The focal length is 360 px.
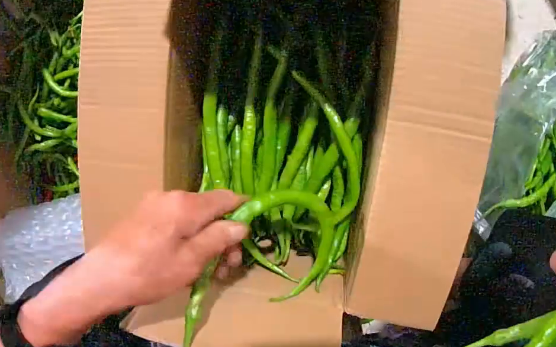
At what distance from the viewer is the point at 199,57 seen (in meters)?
0.334

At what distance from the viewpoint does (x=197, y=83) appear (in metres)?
0.340

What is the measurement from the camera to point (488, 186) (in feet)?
1.452

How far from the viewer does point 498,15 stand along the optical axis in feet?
0.712

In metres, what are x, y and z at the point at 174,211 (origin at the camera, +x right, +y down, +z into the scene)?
(-0.066, 0.025, 0.226)

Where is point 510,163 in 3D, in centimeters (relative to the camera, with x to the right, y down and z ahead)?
(32.3, -1.1, 42.9)

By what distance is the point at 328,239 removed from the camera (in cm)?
32.9

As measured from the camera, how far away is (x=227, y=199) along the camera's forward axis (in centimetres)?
26.2

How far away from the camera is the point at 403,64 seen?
0.247 meters

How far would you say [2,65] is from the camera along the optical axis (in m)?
0.478

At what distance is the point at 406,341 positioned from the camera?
0.385m
